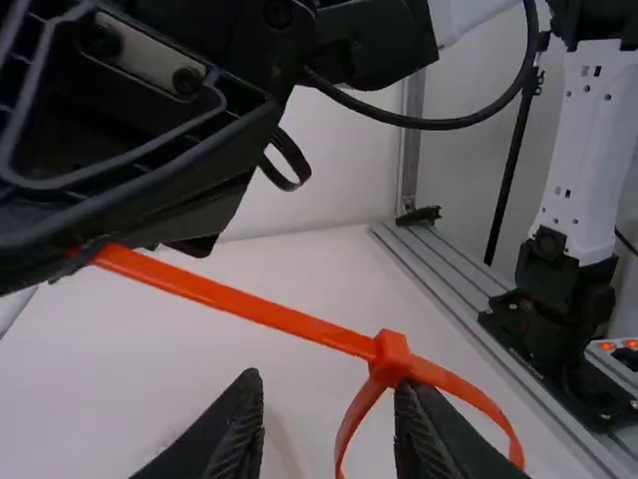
Quick one: depth of the surface at column 227, row 391? 0.08 m
From where this photo was taken, how far away is the surface at column 164, row 225? 0.09 m
Am I right that the surface at column 468, row 87 is closer to the camera than the surface at column 356, row 439, or not? (Y/N) N
Which is farther away in this picture, the surface at column 563, row 314 or the surface at column 373, row 267? the surface at column 373, row 267
Give me the range from the camera to the surface at column 100, row 437. 0.43 m
What is the distance between the surface at column 100, row 437 and the surface at column 563, row 314, measured point to point? 0.52 m
Estimate the true distance between the surface at column 164, row 225 and the surface at column 227, row 391. 0.04 m
